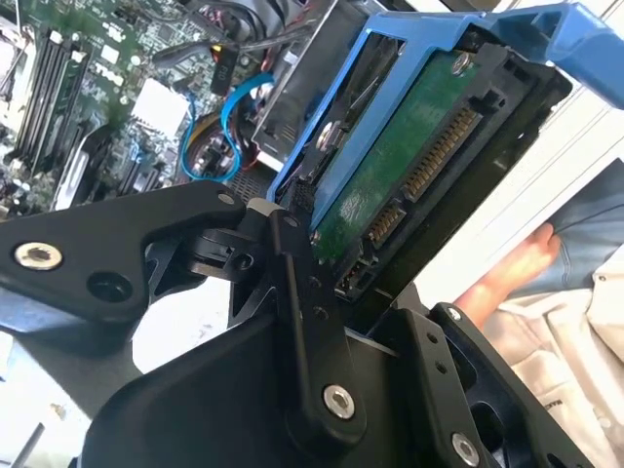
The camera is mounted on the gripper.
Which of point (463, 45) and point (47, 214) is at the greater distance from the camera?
point (463, 45)
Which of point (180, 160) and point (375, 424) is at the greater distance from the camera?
point (180, 160)
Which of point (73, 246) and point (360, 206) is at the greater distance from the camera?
point (360, 206)
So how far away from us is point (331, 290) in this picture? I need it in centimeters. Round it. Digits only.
9
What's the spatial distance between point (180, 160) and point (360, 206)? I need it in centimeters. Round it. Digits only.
24
